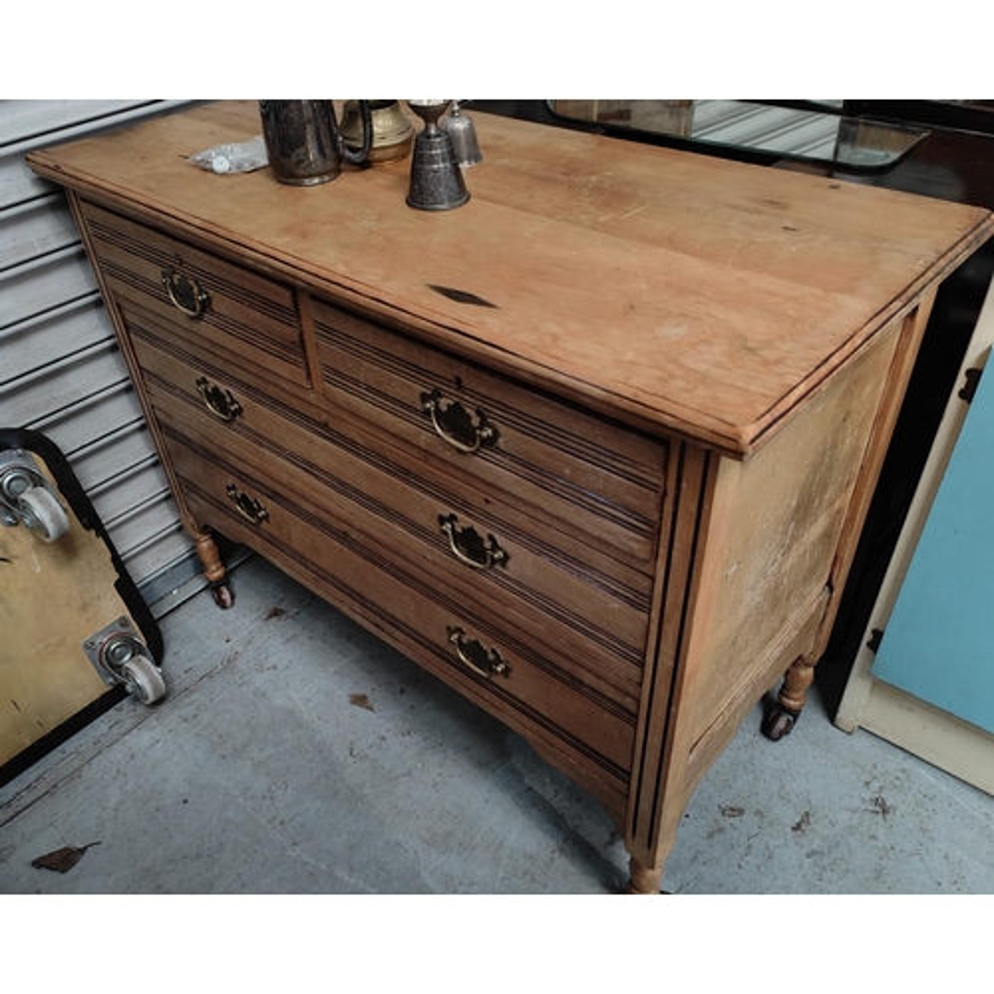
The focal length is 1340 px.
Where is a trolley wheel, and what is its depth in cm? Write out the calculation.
Position in the image: (42, 513)
Edges: (26, 490), (60, 537)
Span in the image = sqrt((60 - 26)**2 + (537 - 490)**2) = 58 px
Actual span ~ 8.6 cm
Depth = focal length * actual span / span in the image = 1340 * 8.6 / 58 = 198.7 cm
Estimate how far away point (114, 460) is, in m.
2.22
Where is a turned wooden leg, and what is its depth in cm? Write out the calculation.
Position in the image: (790, 698)
Edges: (772, 738), (808, 659)
Span in the image = sqrt((808 - 772)**2 + (738 - 659)**2) = 87 px
Actual span ~ 13.4 cm
Depth = focal length * actual span / span in the image = 1340 * 13.4 / 87 = 206.4 cm
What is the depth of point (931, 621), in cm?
188.7
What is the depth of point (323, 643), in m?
2.30
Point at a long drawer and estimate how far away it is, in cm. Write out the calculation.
Position in the image: (414, 513)
Edges: (128, 327), (645, 645)
Span in the image = sqrt((645 - 128)**2 + (645 - 327)**2) = 607 px
Actual span ~ 77.9 cm
Depth = focal length * actual span / span in the image = 1340 * 77.9 / 607 = 172.0 cm
